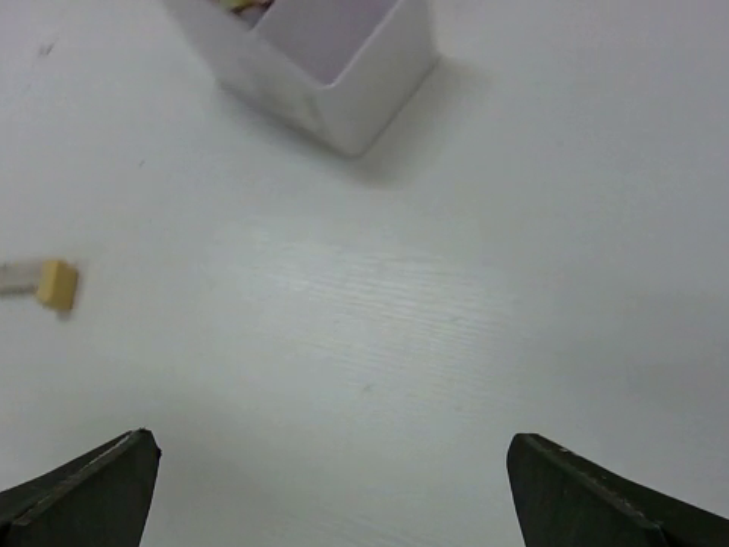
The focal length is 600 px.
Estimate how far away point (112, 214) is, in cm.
43.1
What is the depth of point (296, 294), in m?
0.373
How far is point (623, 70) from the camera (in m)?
0.351
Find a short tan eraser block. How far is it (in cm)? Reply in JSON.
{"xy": [58, 276], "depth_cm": 40.7}
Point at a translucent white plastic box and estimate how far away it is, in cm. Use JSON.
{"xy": [335, 67], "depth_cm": 33.3}
